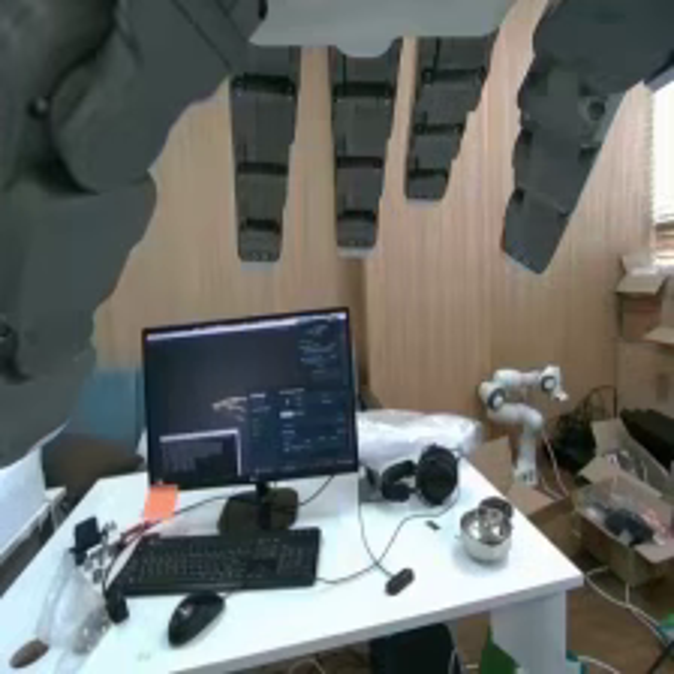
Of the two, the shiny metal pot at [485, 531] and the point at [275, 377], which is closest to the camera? The shiny metal pot at [485, 531] is closer to the camera.
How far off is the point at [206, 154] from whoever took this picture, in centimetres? I'd estimate 259cm.
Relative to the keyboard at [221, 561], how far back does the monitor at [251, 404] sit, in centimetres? That's about 15cm.
